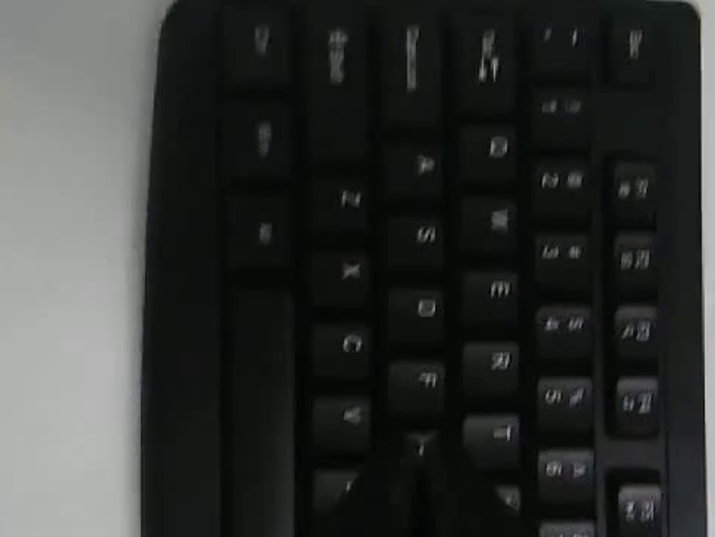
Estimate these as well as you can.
narrower than 3 centimeters, the key seen at (257, 128)?
=> yep
Compute the norm of the vector from the space bar seen at (260, 487) to the key seen at (257, 128).
=> 8.9 centimeters
depth of the space bar seen at (260, 487)
=> 18.0 centimeters
